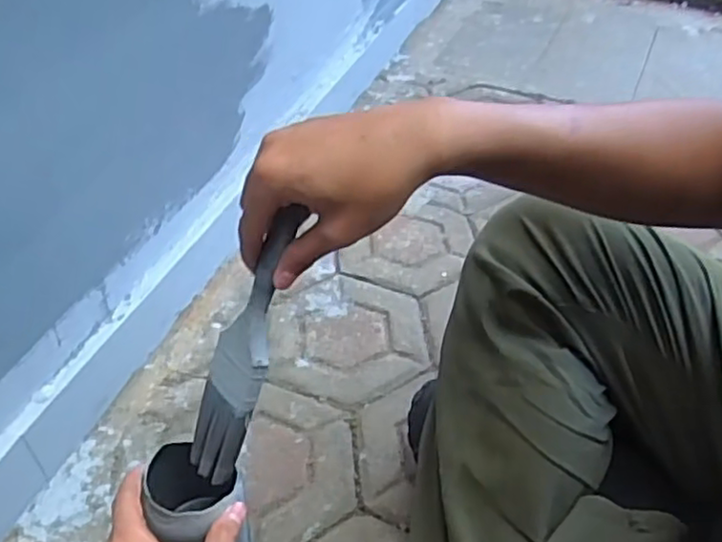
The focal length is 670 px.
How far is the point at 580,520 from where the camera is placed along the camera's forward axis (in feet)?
1.626

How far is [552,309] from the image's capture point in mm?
547

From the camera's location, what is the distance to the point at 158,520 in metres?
0.470

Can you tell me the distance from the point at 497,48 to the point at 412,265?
0.715 meters

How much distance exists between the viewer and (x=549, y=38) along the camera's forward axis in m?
1.436

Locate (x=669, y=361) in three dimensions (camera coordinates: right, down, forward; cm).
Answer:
(24.7, 7.2, 53.7)

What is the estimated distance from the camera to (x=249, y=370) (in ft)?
1.504

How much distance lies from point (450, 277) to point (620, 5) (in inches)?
40.63

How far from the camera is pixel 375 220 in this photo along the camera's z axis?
0.414 metres

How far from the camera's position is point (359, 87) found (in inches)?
49.66

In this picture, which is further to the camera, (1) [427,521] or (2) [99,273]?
(2) [99,273]

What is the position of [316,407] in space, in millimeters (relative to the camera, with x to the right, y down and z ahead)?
(-49, 151, 739)

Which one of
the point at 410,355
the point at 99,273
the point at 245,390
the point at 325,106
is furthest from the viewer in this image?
the point at 325,106

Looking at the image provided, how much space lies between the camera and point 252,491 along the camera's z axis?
2.177 feet

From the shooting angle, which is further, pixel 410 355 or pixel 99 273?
pixel 410 355

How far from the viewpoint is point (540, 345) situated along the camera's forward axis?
0.541m

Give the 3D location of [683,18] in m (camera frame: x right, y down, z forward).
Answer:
(0.723, -0.567, 1.506)

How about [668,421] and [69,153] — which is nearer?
[668,421]

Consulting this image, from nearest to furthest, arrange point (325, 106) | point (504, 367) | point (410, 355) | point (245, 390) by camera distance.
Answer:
point (245, 390), point (504, 367), point (410, 355), point (325, 106)

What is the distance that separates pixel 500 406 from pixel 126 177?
0.458 m

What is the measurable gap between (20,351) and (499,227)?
0.457 meters

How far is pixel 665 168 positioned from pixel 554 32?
112.6 centimetres

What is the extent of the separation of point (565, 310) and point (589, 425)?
0.092 meters
